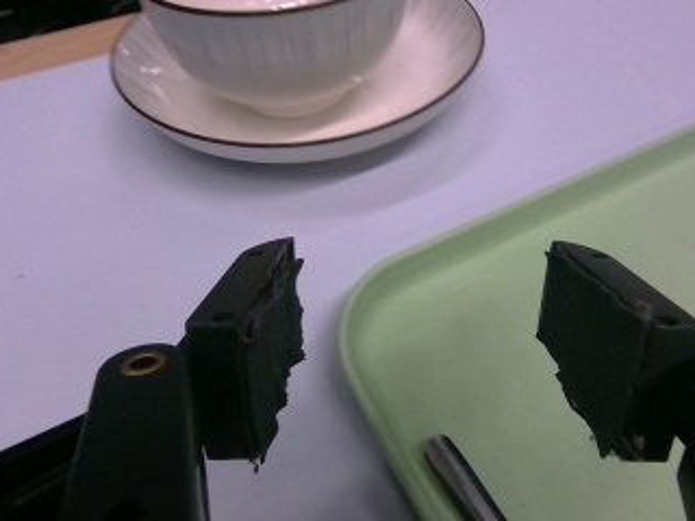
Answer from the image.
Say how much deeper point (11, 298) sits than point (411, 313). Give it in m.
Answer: 0.025
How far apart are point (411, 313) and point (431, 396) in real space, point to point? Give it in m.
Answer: 0.029
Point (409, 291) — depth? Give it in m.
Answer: 0.163
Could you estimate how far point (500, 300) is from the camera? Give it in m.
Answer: 0.159
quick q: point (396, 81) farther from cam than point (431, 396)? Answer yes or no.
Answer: yes
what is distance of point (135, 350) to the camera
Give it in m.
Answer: 0.073
